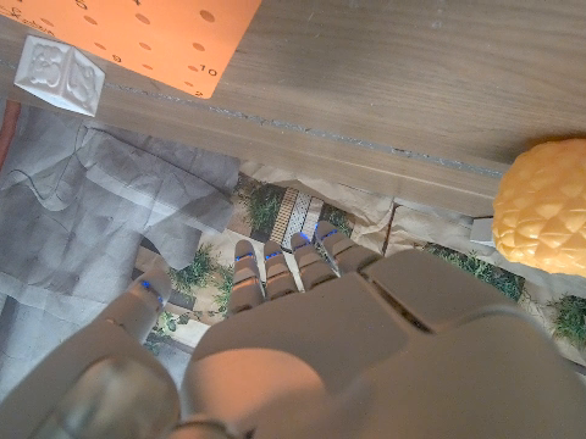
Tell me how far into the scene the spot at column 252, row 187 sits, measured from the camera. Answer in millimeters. That's 605 mm.
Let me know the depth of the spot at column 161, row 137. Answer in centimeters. 60.4 cm, roughly.
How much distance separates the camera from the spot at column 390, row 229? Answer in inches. 23.2 in.
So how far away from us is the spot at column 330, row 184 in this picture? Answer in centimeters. The depth is 59.9 cm.
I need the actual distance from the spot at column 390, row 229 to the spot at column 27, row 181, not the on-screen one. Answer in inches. Just about 34.6 in.
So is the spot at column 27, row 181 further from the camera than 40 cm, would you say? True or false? True.
